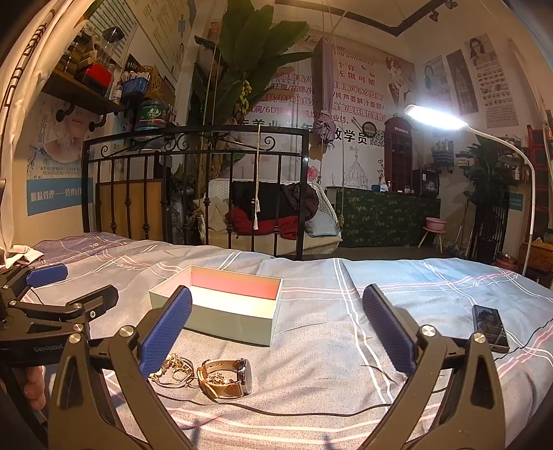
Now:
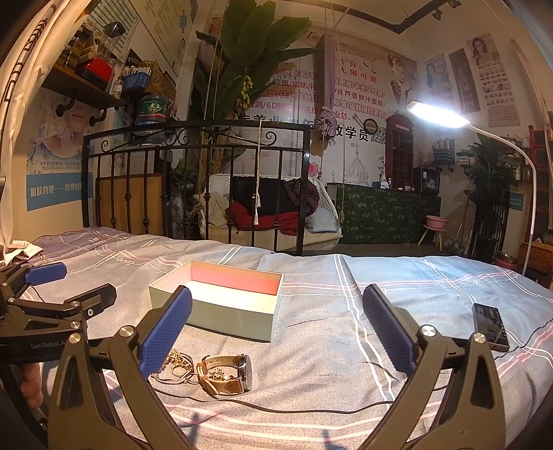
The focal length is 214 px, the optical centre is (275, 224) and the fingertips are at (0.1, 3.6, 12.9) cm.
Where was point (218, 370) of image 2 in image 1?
[218, 374]
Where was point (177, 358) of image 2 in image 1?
[177, 362]
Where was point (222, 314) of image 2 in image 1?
[222, 319]
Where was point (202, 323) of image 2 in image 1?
[202, 327]
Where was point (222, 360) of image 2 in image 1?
[222, 365]
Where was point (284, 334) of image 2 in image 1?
[284, 338]
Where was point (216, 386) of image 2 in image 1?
[216, 390]
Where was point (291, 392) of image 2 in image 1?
[290, 396]
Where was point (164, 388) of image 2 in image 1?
[165, 391]
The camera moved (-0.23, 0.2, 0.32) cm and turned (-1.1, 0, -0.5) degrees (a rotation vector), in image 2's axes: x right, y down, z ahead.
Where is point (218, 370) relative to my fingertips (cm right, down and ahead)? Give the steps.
Same point in image 1: (218, 374)
Lens distortion: too large to triangulate
Estimated depth ≈ 18.5 cm
Right of the camera ≈ -6.1 cm
Down from the camera ≈ 15.7 cm
From the fingertips = (right, down, depth) − fingertips = (-6.1, 15.7, 18.5) − (0.1, 3.6, 12.9) = (-6.2, 12.1, 5.6) cm
If I closed now, would that point be between the fingertips? no
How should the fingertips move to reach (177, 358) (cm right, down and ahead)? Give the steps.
Same point in image 1: (177, 362)
Lens distortion: too large to triangulate
Estimated depth ≈ 19.7 cm
Right of the camera ≈ -11.7 cm
Down from the camera ≈ 16.0 cm
From the fingertips = (right, down, depth) − fingertips = (-11.7, 16.0, 19.7) − (0.1, 3.6, 12.9) = (-11.8, 12.4, 6.8) cm
If I closed now, would that point be between the fingertips? no
